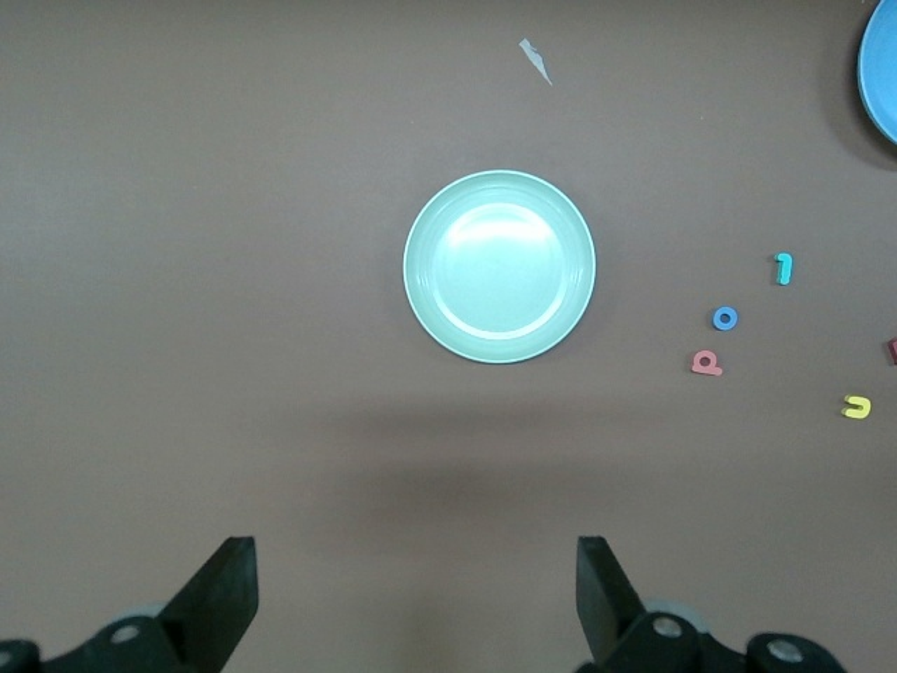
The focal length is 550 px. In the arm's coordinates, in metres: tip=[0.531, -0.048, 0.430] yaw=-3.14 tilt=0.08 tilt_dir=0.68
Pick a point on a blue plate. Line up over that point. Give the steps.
Blue plate: pixel (499, 251)
Going straight down, the gripper lands at: (469, 345)
Gap right in the picture ≈ 0.033 m
Gap up in the picture ≈ 0.098 m
Picture right, in the arm's axes = (cos(yaw), sin(yaw)) = (cos(-3.14), sin(-3.14)) = (-1.000, -0.002)
Picture up, in the arm's axes = (-sin(yaw), cos(yaw)) = (0.002, -1.000)
Move = gap right × picture right + gap up × picture up = 0.033 × (-1.000, -0.002) + 0.098 × (0.002, -1.000) = (-0.033, -0.098) m
New position = tip + move = (0.531, -0.048) + (-0.033, -0.098) = (0.498, -0.146) m
Distance to move = √((-0.033)² + (-0.098)²) = 0.103 m
Lined up before moving (within 0.02 m)? 0.103 ≥ 0.02, so no
